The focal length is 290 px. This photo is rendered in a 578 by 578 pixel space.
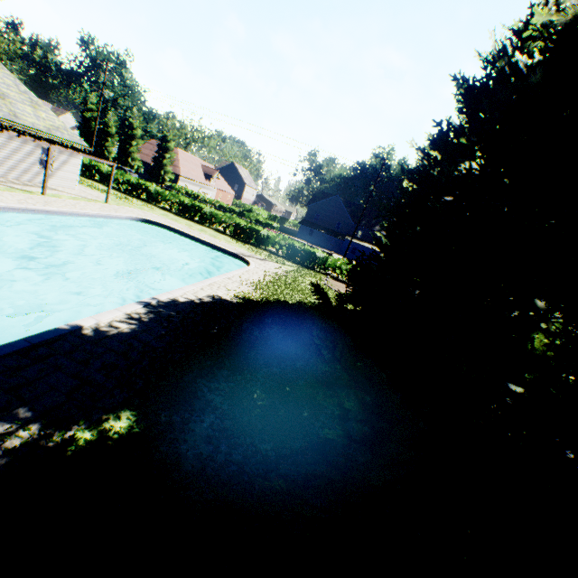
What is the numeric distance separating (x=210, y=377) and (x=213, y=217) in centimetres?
2580

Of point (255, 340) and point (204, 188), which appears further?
point (204, 188)

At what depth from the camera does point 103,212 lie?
61.9 feet

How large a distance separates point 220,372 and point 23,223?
14.6m

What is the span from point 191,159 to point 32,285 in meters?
54.0

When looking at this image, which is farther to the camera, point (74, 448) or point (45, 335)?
point (45, 335)

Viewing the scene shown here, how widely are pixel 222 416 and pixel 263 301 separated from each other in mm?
8156

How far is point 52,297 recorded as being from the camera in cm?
1215

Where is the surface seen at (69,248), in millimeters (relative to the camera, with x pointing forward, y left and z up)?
(17484, 13305, 2431)

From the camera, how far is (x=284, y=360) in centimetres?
908

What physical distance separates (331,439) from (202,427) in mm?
2901

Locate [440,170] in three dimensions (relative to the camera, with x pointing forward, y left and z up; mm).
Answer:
(11008, -5762, 4524)

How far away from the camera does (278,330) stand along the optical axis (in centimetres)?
1126

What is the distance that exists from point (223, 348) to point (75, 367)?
3.55m

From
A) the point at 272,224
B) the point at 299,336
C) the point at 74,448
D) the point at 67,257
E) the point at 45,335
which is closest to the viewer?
the point at 74,448

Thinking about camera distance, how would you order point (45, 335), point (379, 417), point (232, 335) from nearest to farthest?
point (379, 417)
point (45, 335)
point (232, 335)

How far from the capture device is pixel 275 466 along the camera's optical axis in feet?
17.5

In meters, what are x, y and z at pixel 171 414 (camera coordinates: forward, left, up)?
(5.55, 2.27, -2.40)

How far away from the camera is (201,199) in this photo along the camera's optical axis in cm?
4778

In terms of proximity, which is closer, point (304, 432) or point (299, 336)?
point (304, 432)

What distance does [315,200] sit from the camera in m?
64.5

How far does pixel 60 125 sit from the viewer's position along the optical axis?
20672mm

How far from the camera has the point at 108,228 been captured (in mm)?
19750
